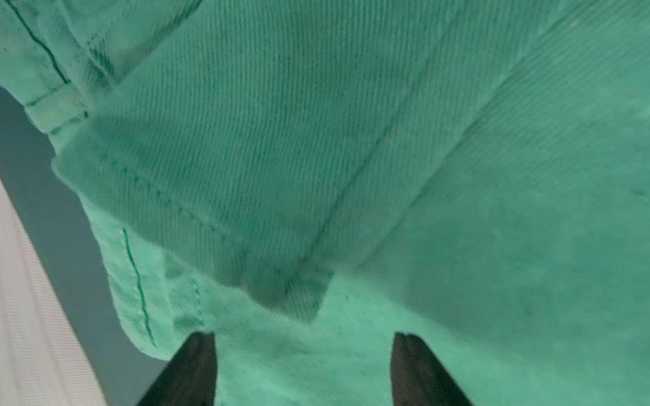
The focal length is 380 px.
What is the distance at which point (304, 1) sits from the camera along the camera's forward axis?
0.090 metres

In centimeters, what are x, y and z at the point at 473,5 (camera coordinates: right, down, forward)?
(3.3, -4.1, 8.0)

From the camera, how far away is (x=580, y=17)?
7.4 cm

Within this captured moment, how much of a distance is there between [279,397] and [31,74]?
6.10 inches

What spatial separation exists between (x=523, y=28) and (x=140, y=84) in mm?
98

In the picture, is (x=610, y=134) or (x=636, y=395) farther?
(x=636, y=395)

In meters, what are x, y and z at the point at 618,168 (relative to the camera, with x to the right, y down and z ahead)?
(0.064, -0.008, 0.085)

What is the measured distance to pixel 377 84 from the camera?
9.8 centimetres

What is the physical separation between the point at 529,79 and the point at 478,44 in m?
0.013

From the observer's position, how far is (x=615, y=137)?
83mm

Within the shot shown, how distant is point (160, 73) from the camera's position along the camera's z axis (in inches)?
3.93

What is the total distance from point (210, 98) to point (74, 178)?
44 mm

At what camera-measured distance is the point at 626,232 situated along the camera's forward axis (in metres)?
0.090

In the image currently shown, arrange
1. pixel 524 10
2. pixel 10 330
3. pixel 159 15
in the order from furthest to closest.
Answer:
pixel 10 330 > pixel 159 15 > pixel 524 10

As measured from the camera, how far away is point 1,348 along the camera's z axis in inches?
11.53

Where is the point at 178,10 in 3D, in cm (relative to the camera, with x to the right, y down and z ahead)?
(-4.2, -5.2, 10.0)

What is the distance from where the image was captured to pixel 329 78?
10.0cm

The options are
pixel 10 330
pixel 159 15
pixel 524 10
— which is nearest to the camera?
pixel 524 10

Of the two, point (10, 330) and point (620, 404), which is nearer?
point (620, 404)

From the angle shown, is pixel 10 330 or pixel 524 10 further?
pixel 10 330

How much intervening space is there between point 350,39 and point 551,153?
0.178ft

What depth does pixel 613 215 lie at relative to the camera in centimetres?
9.0

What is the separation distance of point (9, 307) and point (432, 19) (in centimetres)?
36.2
